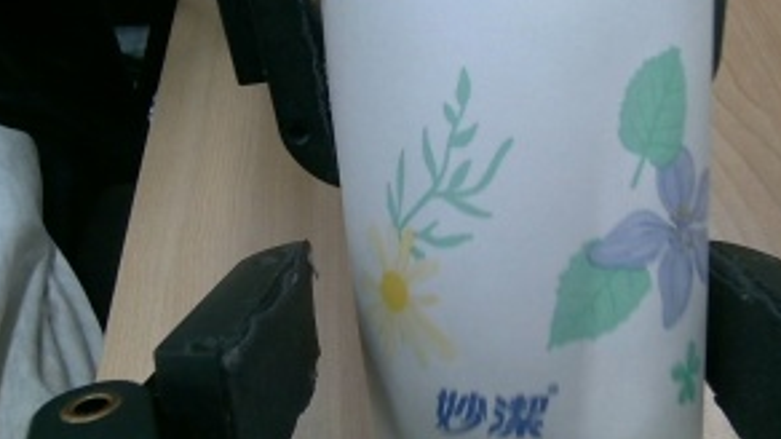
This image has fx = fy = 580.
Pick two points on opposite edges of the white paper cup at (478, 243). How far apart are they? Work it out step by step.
Physical span: about 4.7 cm
Edge pixels: (351, 243), (704, 243)
Apparent span = 704 - 351 = 353 px
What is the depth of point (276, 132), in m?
0.255
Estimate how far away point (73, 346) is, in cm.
22.7
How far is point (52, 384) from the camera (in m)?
0.209
